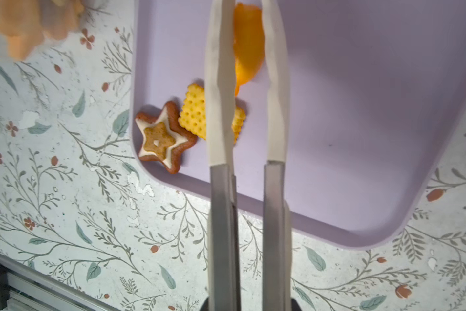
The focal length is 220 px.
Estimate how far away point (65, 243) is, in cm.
25.9
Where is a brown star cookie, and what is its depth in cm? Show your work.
Pixel: (167, 140)
Opposite edges: (138, 155), (181, 127)
Span in the image = √((181 - 138)² + (155 - 127)²) = 51 px
Physical span ≈ 4.3 cm
Depth = focal length × physical span / span in the image = 220 × 4.3 / 51 = 18.5 cm
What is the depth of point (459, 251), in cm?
16.6
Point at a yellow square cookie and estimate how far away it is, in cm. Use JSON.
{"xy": [193, 110], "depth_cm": 16.8}
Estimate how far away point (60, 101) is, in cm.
20.7
